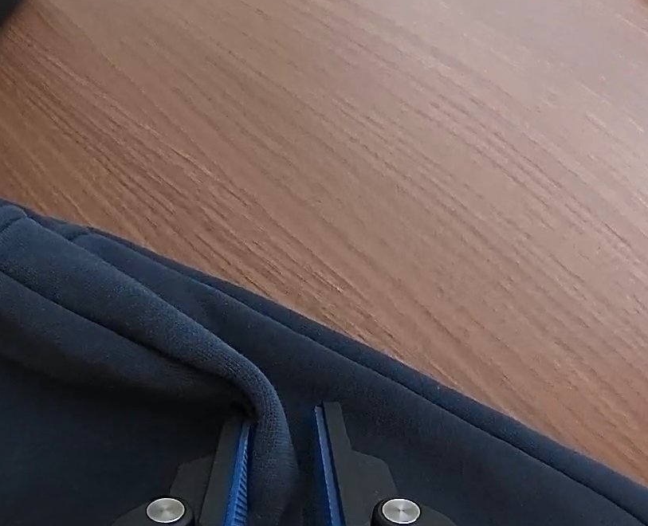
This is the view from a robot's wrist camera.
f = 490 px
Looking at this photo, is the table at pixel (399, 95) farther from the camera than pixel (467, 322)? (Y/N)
Y
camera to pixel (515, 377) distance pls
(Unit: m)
around 0.126 m
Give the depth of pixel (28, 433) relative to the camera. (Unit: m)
around 0.120 m
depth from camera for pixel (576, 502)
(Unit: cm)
around 10.8 cm
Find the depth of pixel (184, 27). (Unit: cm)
around 17.6 cm
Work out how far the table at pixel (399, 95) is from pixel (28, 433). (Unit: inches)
around 6.2 in
